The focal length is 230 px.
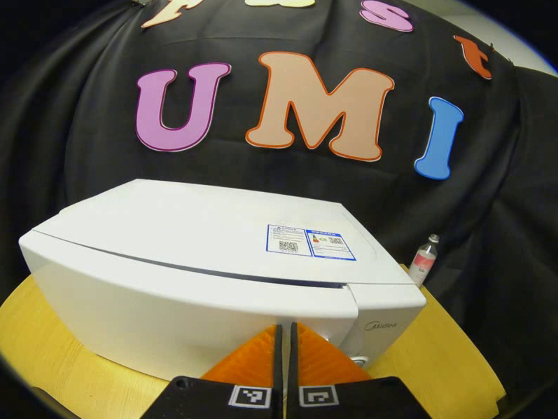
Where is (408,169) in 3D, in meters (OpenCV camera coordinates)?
(0.353, -0.135, 0.535)

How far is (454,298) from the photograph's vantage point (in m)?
0.681

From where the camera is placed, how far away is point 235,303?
12.0 centimetres

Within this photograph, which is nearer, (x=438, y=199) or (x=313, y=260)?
(x=313, y=260)

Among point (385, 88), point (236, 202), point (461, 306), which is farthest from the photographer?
point (461, 306)

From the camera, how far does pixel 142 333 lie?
0.131m

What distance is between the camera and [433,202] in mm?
564

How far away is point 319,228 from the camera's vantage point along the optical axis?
0.800ft

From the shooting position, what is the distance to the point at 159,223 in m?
0.194

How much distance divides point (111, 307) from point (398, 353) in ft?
1.458

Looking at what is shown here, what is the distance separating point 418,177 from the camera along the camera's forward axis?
1.779ft

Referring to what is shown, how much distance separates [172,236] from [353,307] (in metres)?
0.156

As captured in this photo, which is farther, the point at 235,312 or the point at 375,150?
the point at 375,150

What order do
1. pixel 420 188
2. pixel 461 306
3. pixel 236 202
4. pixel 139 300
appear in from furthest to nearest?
pixel 461 306 > pixel 420 188 > pixel 236 202 > pixel 139 300

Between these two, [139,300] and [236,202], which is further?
[236,202]

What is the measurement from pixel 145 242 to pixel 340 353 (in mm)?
167

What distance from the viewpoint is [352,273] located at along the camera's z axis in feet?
0.539

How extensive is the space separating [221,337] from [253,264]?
0.216ft

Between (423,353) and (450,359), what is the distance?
0.228 feet

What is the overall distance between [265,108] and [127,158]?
45.1 cm

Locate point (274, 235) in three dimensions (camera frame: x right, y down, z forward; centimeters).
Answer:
(-0.4, 2.8, 20.8)

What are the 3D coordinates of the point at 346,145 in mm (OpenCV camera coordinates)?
(163, -183, 516)

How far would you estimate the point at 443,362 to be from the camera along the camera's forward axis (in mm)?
235
